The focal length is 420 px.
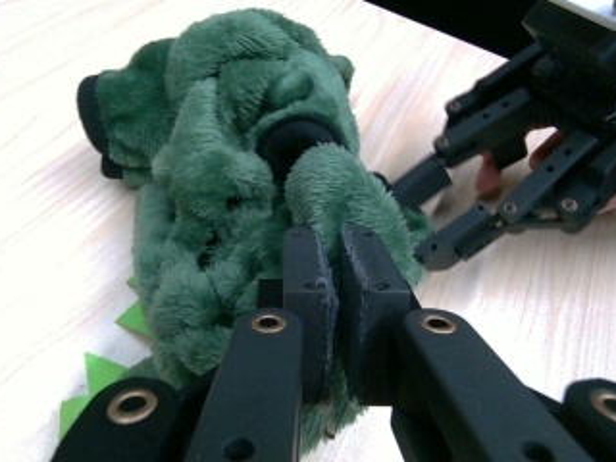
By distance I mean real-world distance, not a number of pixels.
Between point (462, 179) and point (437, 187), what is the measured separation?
0.201ft

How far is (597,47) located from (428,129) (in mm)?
137

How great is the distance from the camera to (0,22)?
0.289m

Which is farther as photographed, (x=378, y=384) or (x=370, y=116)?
(x=370, y=116)

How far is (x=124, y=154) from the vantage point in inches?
7.65

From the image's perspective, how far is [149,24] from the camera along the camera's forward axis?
320mm

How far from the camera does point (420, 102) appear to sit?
1.046 ft

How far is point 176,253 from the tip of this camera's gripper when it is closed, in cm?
6.0

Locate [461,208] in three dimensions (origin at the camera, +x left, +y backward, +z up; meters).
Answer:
(-0.093, -0.260, 0.014)

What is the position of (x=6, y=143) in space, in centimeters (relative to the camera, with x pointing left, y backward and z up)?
(16.8, -22.4, 4.9)

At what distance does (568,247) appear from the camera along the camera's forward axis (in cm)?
25.5

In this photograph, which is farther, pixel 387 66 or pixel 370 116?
pixel 387 66

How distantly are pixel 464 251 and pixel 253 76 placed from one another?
0.126 metres

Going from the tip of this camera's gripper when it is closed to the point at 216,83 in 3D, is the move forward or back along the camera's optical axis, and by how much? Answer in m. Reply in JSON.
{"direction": "forward", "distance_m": 0.045}

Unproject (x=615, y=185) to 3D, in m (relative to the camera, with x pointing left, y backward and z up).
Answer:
(-0.123, -0.172, 0.018)

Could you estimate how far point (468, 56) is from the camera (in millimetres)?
374

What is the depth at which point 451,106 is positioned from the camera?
9.11 inches

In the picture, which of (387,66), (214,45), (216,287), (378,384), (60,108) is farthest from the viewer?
(387,66)

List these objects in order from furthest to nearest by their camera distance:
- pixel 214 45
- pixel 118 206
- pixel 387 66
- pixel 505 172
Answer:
pixel 387 66 > pixel 505 172 > pixel 118 206 > pixel 214 45

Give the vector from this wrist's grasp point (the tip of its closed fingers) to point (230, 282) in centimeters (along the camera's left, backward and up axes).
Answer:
(2.9, -1.6, -0.8)

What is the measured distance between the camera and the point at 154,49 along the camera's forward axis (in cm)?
18.3

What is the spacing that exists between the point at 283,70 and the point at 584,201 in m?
0.132

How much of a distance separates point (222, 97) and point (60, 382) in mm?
127

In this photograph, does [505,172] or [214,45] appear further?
[505,172]

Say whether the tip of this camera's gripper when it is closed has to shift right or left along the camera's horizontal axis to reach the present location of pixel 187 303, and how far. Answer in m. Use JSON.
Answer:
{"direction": "left", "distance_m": 0.041}

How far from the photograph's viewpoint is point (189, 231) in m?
0.146

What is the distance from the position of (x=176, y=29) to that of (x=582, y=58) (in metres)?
0.275
